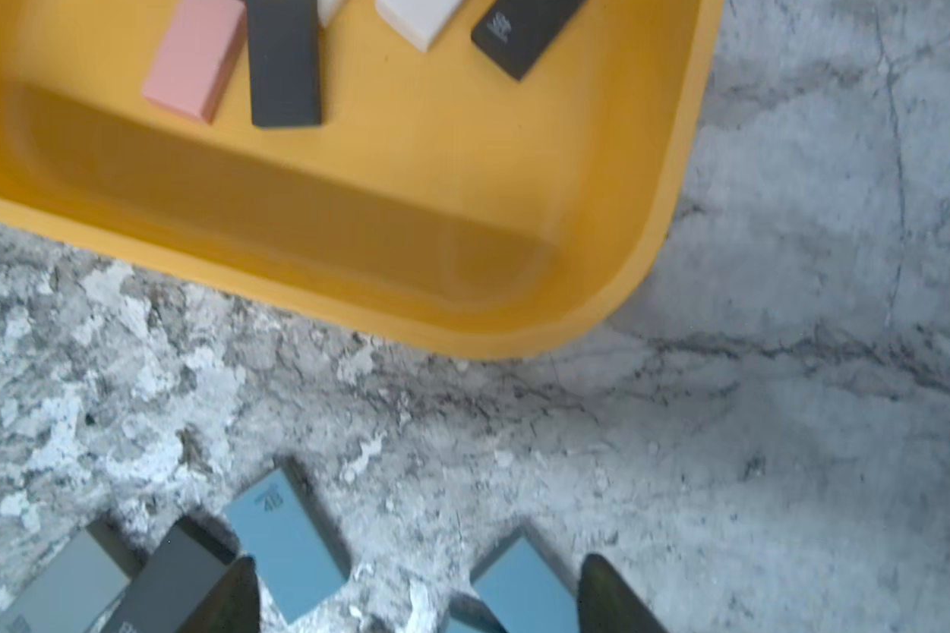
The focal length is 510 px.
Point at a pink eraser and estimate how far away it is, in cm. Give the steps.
Position in the image: (197, 52)
Edge pixels: (163, 38), (232, 65)
Apparent size = √((232 − 163)² + (65 − 38)²) = 74 px
Actual size ≈ 2.7 cm
Distance from the camera = focal length × actual size ÷ apparent size = 510 × 2.7 ÷ 74 = 18.6 cm
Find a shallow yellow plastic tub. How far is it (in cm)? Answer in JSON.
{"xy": [456, 223], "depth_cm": 19.8}
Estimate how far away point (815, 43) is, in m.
0.21
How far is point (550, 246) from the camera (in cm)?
19.7
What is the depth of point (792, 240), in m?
0.20
